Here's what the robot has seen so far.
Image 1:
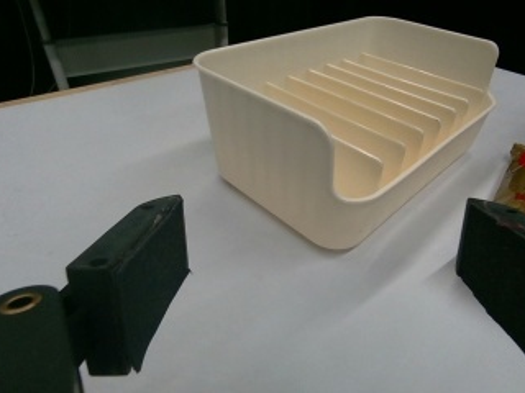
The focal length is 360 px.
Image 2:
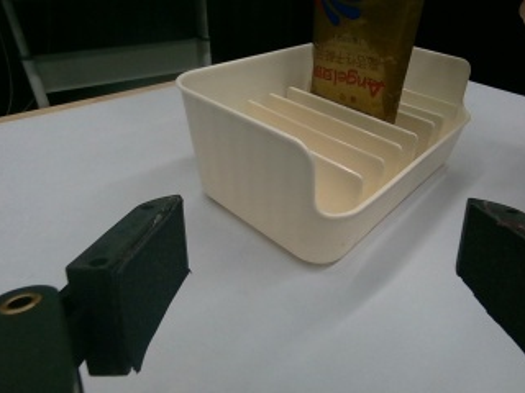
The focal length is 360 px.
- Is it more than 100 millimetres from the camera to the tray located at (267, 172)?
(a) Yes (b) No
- (a)
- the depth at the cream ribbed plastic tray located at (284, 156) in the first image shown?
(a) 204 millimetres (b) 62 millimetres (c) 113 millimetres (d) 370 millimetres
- (a)
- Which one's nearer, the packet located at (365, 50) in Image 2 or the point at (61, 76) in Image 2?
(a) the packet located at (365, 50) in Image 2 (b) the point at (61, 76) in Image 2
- (a)
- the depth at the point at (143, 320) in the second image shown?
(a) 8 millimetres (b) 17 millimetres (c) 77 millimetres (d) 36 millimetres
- (c)
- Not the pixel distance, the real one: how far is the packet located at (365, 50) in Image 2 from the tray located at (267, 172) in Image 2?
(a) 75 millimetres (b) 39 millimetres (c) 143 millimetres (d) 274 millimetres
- (c)
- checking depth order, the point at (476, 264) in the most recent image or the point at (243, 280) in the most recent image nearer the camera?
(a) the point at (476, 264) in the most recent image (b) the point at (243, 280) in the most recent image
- (a)
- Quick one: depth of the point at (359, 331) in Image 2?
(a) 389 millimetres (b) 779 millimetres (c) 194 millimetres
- (c)
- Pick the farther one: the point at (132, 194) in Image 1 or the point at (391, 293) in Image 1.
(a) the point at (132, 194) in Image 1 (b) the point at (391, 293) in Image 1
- (a)
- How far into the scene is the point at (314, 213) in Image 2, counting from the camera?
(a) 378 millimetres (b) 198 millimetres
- (b)
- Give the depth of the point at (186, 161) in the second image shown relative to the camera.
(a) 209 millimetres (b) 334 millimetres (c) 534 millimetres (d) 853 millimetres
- (b)
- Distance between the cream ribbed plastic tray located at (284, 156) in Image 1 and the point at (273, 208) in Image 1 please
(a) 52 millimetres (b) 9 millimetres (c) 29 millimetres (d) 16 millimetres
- (a)
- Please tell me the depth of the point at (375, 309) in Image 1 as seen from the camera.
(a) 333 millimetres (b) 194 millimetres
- (b)
